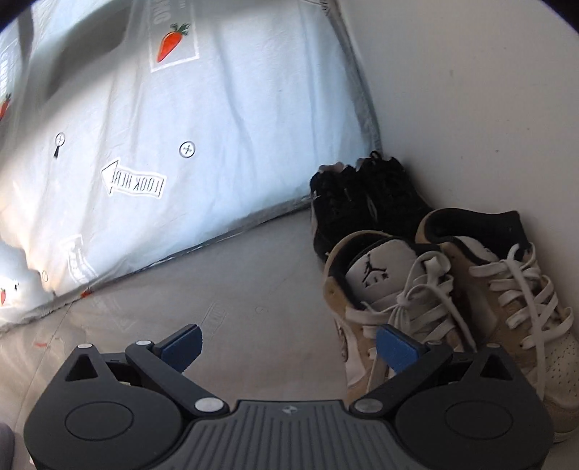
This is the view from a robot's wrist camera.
**the spot at pixel column 370, row 274 vs the printed bedsheet seen at column 217, row 127, which is further away**
printed bedsheet seen at column 217, row 127

**Estimate the distance between the camera and the spot at pixel column 226, row 382. Give it in centimetres.**
24.2

**Depth of the spot at pixel column 58, row 246 from the viewer? Give it in centimetres.**
45.0

**How much further from the camera does the spot at pixel column 278, row 88 appear to be than the spot at pixel column 387, row 66? Give it in centimetres.**
8.7

**Is the separation between the spot at pixel column 124, row 166 and the camera under 90 centimetres?**
yes

**What's the depth of the spot at pixel column 492, row 140 in this frame? Give it in centimetres.**
17.5

**Distance of the spot at pixel column 370, row 274 relative to the spot at pixel column 278, row 88? Give it in centimetres.**
35.5

